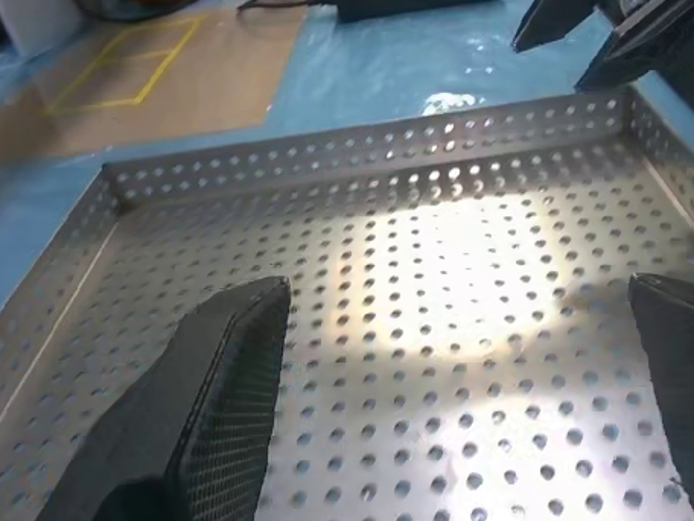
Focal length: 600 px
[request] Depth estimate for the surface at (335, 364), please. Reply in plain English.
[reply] The range from the camera to the surface at (335, 364) is 29.8 centimeters.
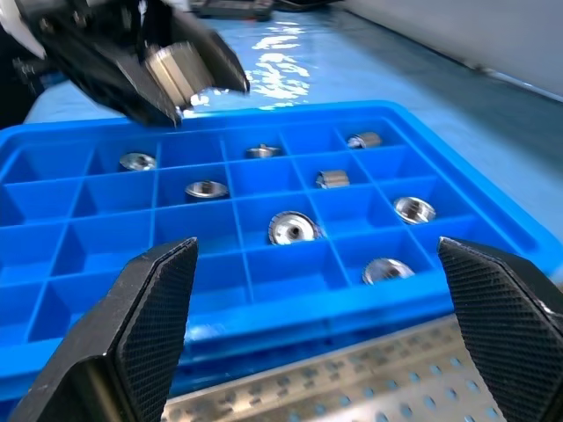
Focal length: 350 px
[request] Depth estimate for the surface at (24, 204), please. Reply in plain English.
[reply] The range from the camera to the surface at (24, 204) is 25.5 centimeters.
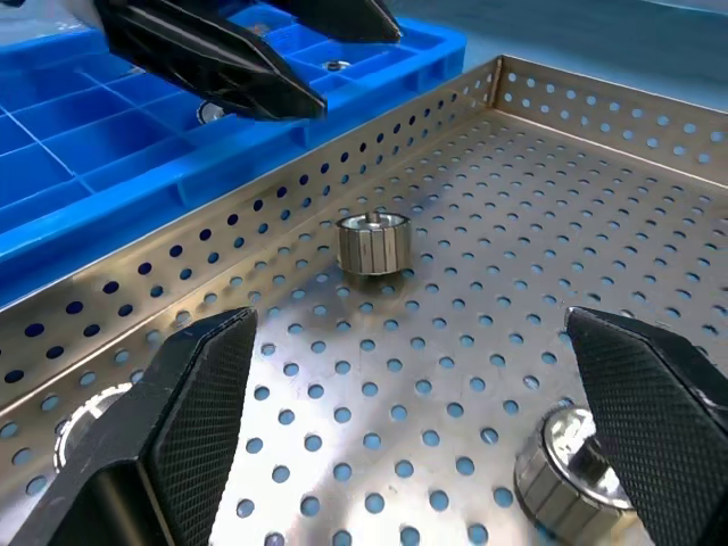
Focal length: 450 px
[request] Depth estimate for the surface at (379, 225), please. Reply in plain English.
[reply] The range from the camera to the surface at (379, 225) is 20.2 centimeters.
